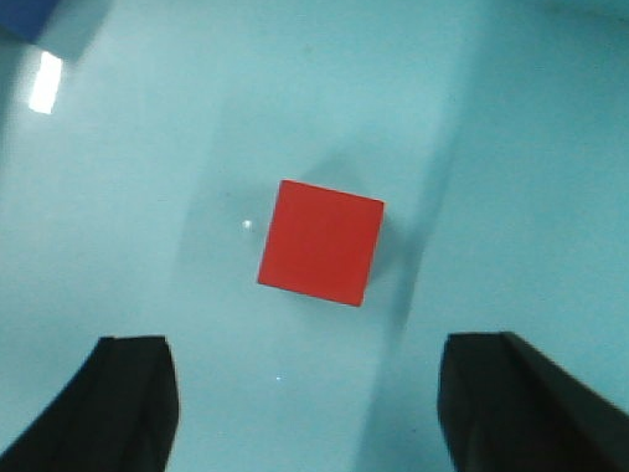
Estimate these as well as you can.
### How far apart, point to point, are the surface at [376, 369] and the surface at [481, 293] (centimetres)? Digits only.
5.0

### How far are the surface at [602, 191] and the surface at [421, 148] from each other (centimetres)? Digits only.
7.1

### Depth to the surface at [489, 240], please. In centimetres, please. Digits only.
24.2

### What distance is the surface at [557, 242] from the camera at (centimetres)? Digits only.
24.2

